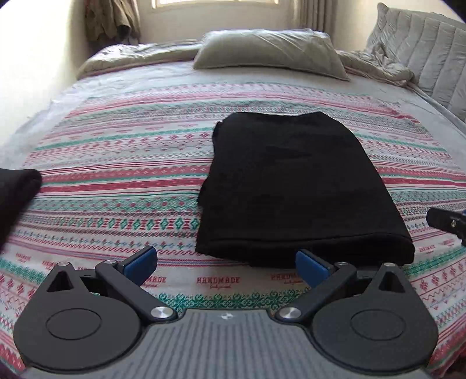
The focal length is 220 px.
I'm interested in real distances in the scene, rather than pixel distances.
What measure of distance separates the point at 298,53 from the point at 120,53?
984 mm

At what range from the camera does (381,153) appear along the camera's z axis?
1.110 ft

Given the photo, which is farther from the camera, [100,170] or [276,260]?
[100,170]

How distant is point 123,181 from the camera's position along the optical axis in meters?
0.280

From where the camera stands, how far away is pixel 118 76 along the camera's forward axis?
0.718 metres

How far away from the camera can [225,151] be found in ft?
0.914

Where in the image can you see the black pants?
[291, 187]

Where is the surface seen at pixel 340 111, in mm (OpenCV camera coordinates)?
(282, -219, 458)

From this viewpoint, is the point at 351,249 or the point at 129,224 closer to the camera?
the point at 351,249

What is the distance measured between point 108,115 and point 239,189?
403 millimetres

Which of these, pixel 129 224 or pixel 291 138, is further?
pixel 291 138

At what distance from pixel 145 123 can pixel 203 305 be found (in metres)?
0.361

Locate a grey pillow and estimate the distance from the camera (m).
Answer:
(271, 53), 0.682 m

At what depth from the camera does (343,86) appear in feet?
2.064

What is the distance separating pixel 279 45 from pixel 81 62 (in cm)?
186.7

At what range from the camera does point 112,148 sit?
1.114 ft

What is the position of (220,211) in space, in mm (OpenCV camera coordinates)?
(-6, 12, 214)

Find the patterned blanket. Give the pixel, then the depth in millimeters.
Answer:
(122, 163), 306 millimeters

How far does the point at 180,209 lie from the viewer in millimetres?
246

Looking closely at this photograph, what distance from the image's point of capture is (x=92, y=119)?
429mm
